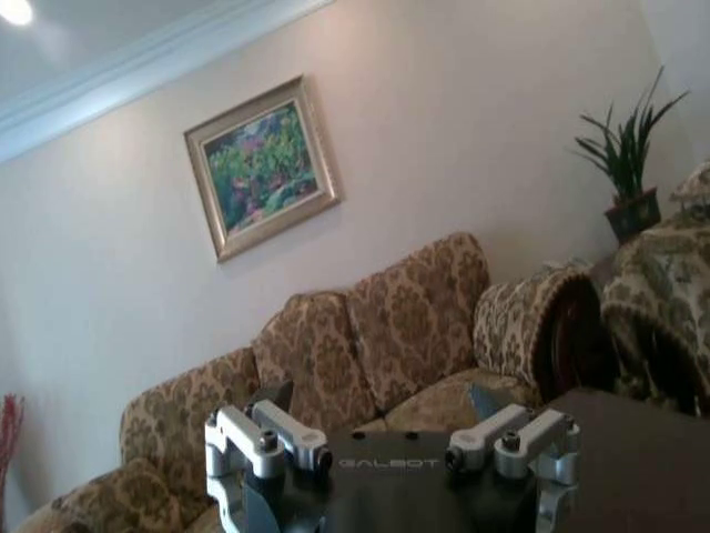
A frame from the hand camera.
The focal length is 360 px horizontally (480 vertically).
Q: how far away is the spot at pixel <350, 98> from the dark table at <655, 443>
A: 2.05 metres
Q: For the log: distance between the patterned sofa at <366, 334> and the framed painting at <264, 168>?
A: 1.02 metres
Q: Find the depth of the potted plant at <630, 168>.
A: 1.99 metres
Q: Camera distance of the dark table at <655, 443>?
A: 0.57 metres
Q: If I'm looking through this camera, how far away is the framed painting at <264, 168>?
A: 2.22 metres
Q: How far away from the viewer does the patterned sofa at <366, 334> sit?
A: 1.85 metres
